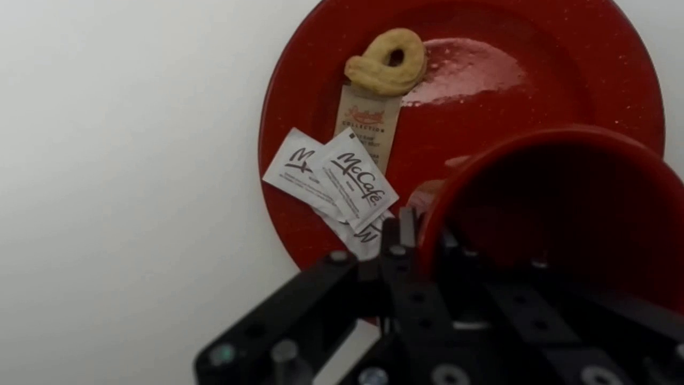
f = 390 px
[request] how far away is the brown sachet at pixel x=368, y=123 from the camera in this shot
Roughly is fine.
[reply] Around 0.27 m
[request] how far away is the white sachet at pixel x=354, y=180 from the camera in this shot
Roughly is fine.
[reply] Around 0.27 m
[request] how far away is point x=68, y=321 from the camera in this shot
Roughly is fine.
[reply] Around 0.32 m
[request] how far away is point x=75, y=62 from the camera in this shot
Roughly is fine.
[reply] Around 0.29 m
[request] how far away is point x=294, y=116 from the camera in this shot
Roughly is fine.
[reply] Around 0.26 m
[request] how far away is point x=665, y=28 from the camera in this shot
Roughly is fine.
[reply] Around 0.26 m
